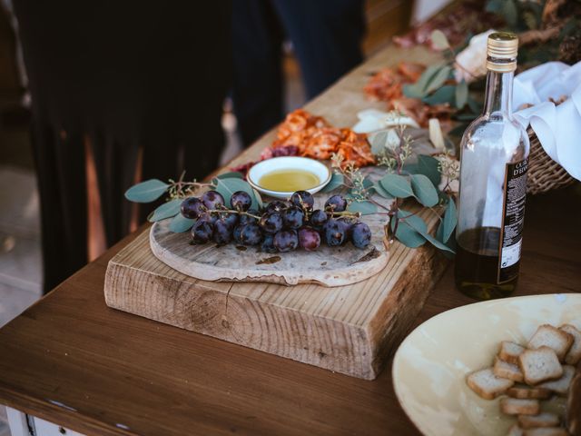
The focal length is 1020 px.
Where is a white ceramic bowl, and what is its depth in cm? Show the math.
Pixel: (288, 165)
Opposite edges: (246, 176), (329, 171)
Size in pixels = sqrt((329 - 246)^2 + (176 - 171)^2) = 83 px
Real size: about 10.6 cm
Depth = focal length * real size / size in pixels = 1020 * 10.6 / 83 = 130.3 cm
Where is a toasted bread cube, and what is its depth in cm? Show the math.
Pixel: (529, 392)
Opposite edges: (507, 391), (552, 393)
Size in pixels = sqrt((552 - 507)^2 + (393 - 391)^2) = 45 px
Real size: about 4.4 cm
Depth = focal length * real size / size in pixels = 1020 * 4.4 / 45 = 99.7 cm
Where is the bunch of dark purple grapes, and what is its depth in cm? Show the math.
Pixel: (274, 222)
Opposite edges: (182, 213), (370, 231)
Size in pixels = sqrt((370 - 182)^2 + (231 - 213)^2) = 189 px
Real size: about 20.6 cm
Depth = focal length * real size / size in pixels = 1020 * 20.6 / 189 = 111.2 cm
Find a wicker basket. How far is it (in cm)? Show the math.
Pixel: (544, 169)
Opposite edges: (527, 131), (553, 188)
Size in pixels = sqrt((553 - 527)^2 + (188 - 131)^2) = 63 px
Real size: about 7.5 cm
Depth = focal length * real size / size in pixels = 1020 * 7.5 / 63 = 121.4 cm
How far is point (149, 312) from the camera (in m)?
1.156
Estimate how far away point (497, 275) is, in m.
1.117
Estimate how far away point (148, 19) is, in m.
1.657
